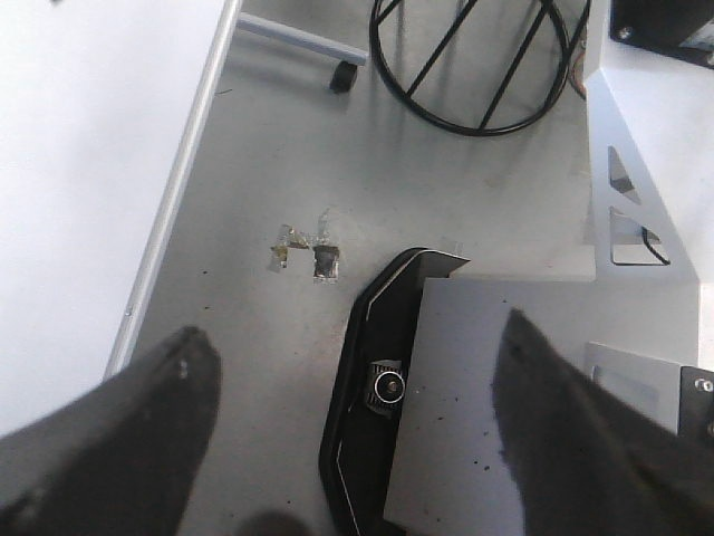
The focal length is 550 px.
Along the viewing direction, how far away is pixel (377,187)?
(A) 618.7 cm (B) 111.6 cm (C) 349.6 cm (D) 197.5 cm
B
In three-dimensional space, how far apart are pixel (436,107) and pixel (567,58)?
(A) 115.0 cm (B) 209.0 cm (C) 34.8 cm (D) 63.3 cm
C
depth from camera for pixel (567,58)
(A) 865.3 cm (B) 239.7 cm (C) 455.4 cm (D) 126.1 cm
D
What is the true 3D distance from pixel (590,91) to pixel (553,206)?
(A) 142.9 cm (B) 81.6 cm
B
